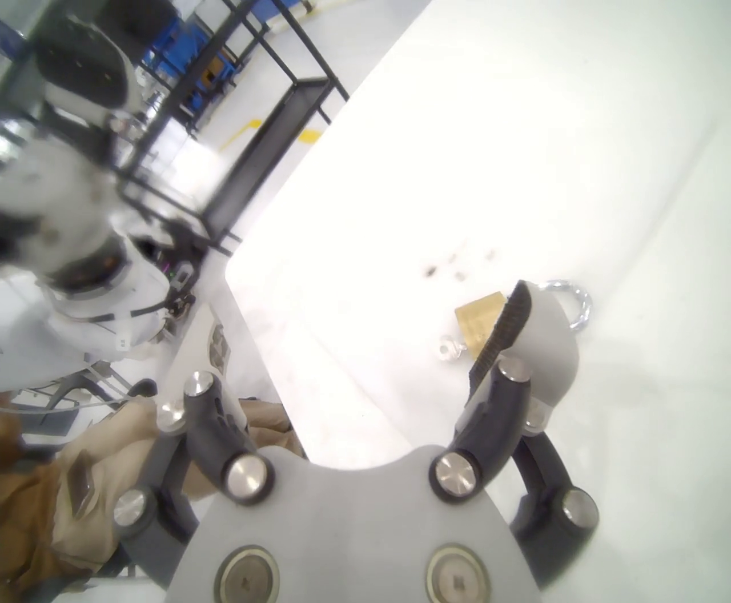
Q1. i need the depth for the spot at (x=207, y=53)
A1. 891 mm

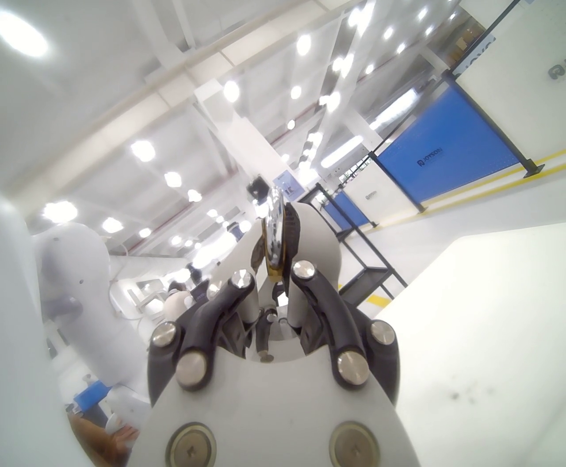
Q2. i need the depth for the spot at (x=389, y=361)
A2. 63 mm

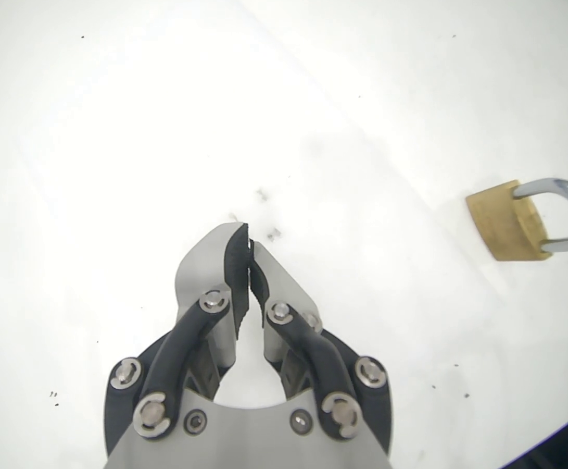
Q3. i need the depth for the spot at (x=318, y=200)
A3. 164 mm

